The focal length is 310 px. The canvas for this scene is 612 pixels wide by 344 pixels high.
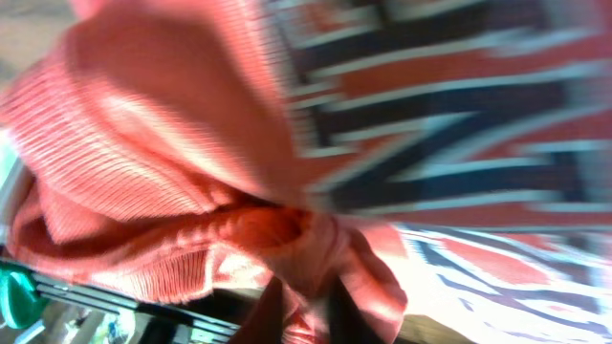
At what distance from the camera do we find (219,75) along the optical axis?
0.081m

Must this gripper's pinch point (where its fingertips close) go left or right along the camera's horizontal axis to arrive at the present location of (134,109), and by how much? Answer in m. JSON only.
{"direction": "left", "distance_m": 0.044}

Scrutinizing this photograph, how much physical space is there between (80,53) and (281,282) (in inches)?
3.11

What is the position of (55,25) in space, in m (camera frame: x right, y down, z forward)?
(-0.093, -0.055, 0.116)

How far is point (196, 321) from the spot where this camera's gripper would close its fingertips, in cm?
19.0

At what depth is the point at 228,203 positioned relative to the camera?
0.315ft

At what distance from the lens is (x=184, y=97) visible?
0.081 meters

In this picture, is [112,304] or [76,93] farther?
[112,304]

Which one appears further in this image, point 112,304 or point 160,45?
point 112,304

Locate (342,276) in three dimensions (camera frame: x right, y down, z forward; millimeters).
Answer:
(12, 32, 93)

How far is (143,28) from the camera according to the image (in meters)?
0.079

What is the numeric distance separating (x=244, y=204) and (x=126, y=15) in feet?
0.195

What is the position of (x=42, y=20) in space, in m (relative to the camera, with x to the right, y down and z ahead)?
(-0.098, -0.056, 0.116)

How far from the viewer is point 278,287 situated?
7.6 centimetres

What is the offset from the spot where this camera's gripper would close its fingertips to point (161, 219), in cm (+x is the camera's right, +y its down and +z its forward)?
(-4.6, -1.9, 0.5)

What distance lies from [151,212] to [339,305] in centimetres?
6.6

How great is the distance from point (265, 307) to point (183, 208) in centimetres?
4.6

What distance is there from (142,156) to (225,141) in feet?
0.087

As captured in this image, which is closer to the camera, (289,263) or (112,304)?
(289,263)

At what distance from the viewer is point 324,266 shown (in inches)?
3.43

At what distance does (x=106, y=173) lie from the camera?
9.2 cm

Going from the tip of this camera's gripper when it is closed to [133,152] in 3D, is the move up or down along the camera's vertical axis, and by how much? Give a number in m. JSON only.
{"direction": "up", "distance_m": 0.040}

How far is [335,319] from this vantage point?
6.3 cm

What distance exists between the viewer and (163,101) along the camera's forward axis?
0.081 meters

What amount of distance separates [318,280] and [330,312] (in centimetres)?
1.8
